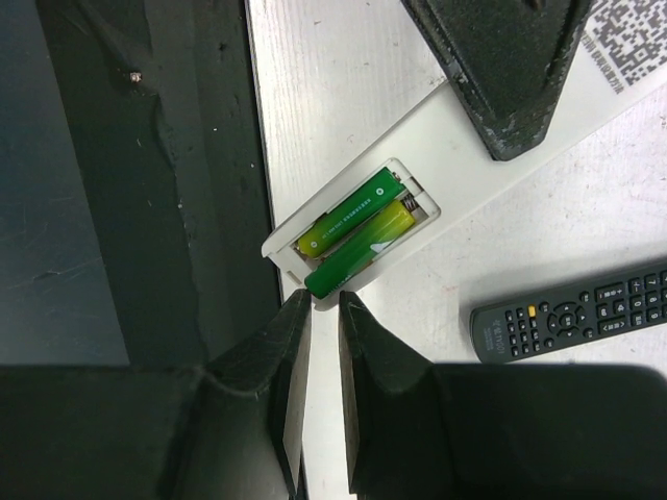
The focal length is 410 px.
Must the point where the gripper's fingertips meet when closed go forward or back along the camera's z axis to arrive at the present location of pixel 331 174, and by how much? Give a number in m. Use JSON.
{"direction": "forward", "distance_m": 0.138}

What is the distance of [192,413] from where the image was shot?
35 millimetres

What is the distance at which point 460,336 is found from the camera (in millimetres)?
318

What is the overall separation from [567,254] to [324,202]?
235mm

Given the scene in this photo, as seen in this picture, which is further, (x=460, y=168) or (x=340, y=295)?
(x=340, y=295)

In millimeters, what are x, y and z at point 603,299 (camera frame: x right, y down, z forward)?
(189, 35, 281)

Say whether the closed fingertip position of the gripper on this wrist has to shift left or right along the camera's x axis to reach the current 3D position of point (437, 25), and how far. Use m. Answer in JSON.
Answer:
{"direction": "right", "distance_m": 0.028}

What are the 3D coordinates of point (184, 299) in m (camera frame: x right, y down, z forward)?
(-0.115, 0.040, 0.322)

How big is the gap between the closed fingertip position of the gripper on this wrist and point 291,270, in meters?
0.016

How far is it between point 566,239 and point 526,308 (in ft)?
0.192

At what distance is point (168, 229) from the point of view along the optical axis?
1.000ft

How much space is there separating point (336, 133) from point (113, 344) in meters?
0.251

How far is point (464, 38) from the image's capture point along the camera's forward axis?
3.81 inches

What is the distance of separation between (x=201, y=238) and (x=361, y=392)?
26.1 centimetres

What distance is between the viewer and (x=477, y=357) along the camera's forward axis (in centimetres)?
29.7

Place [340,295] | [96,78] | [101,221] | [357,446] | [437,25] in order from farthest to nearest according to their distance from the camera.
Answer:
[101,221], [96,78], [340,295], [437,25], [357,446]

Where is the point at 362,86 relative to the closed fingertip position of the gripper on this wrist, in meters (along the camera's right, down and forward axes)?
(0.023, -0.125, 0.119)

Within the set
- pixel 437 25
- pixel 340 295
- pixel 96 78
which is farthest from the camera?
pixel 96 78

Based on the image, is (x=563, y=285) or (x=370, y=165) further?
(x=563, y=285)

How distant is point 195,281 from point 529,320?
0.247 meters

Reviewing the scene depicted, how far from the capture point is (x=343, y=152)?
282 mm

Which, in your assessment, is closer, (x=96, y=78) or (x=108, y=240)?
(x=96, y=78)

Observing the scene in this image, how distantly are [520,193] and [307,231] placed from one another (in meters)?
0.200

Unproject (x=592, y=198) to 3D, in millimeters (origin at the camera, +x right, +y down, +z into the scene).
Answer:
(180, -35, 281)

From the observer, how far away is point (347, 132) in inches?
10.93

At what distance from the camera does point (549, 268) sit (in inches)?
11.71

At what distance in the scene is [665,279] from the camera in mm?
277
